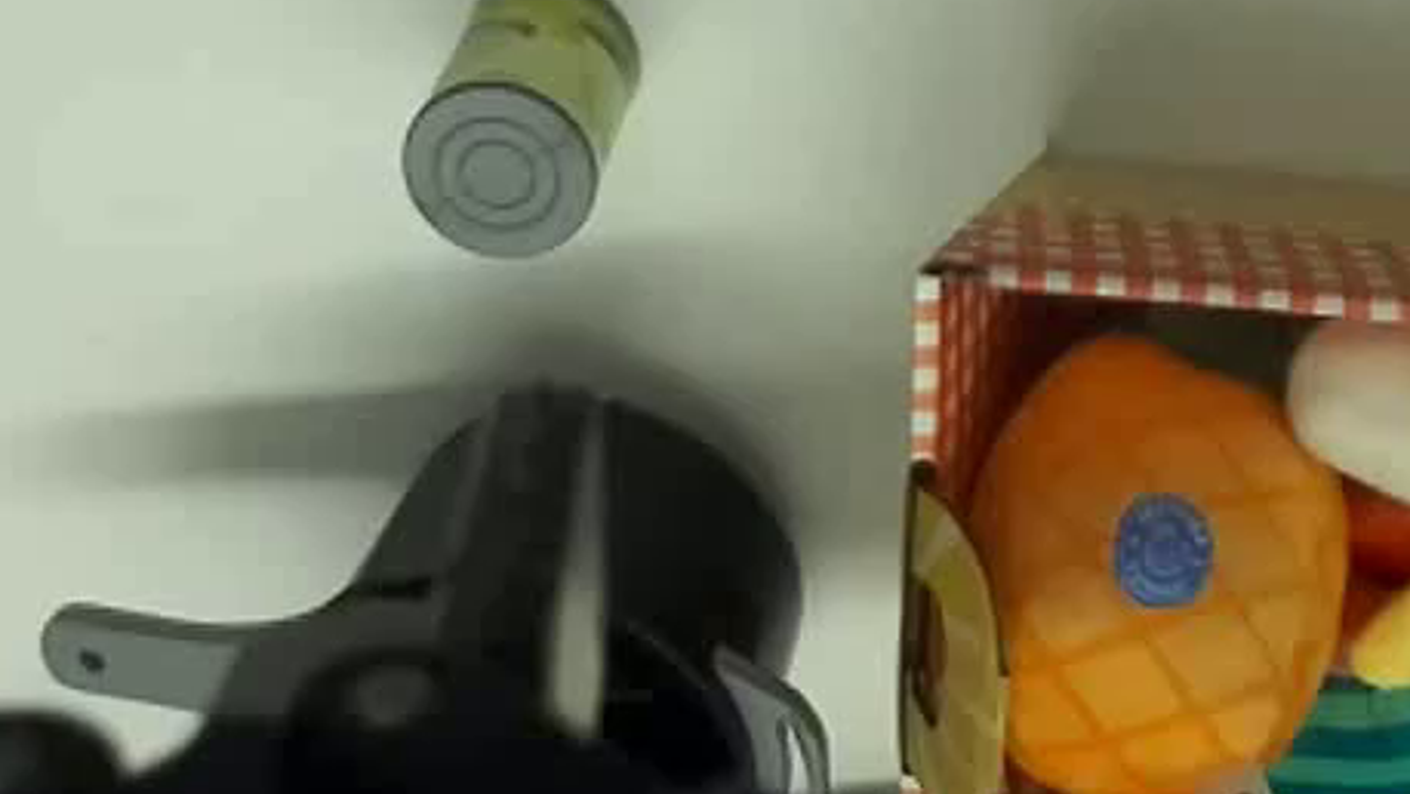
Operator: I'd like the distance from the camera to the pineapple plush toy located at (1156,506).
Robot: approx. 45.5 centimeters
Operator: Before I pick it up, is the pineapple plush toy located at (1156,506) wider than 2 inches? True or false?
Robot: true
